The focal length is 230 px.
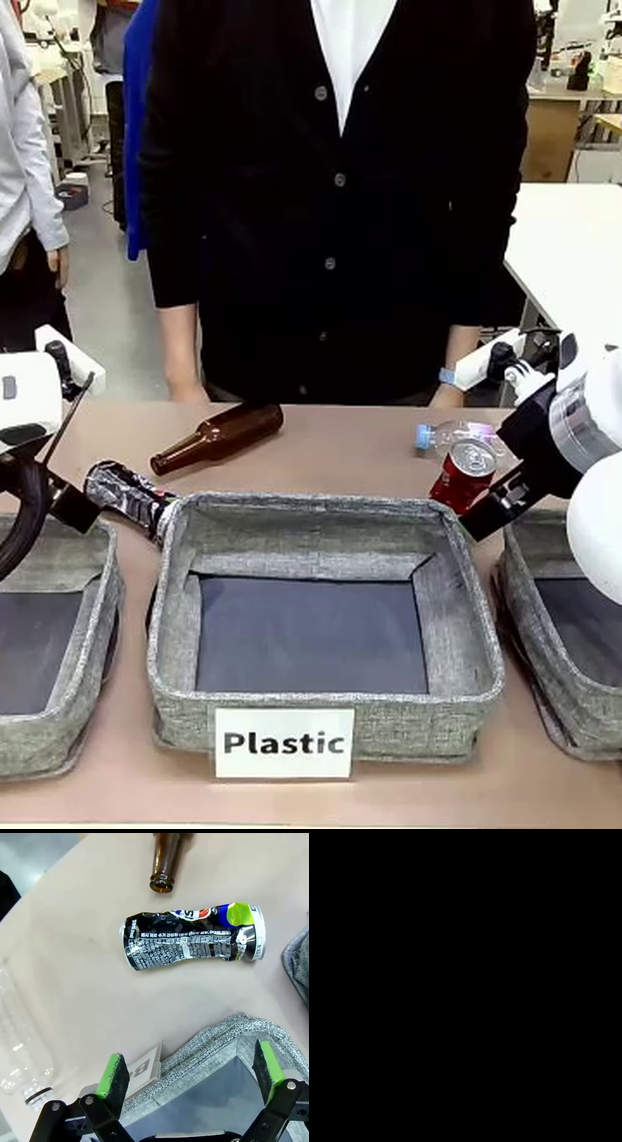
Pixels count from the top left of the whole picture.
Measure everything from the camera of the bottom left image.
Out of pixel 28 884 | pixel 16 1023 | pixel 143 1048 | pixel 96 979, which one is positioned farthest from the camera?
pixel 28 884

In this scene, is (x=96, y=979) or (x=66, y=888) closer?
(x=96, y=979)

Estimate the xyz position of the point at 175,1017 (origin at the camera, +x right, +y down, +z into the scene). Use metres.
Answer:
(0.023, 0.032, 0.249)

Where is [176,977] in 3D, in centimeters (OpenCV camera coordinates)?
(2.4, -1.1, 25.4)

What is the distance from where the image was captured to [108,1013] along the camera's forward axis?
0.269 meters

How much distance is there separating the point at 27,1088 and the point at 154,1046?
0.210 m

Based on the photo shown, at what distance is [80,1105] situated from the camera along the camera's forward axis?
92 millimetres

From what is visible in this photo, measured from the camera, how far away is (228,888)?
251mm

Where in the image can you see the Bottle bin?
(224, 1039)

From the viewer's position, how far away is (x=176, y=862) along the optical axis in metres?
0.260

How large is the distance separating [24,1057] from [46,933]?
18.5 cm

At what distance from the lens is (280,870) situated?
0.776 feet

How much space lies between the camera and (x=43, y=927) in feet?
1.023

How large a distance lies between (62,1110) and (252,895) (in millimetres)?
273

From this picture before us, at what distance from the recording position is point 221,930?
0.651 feet

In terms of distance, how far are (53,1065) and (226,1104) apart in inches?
8.70

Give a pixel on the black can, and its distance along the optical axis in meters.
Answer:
(192, 936), 0.202 meters

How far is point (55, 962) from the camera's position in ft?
0.977

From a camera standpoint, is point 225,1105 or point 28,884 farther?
point 28,884

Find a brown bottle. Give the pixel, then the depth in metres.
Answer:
(166, 859), 0.248 metres
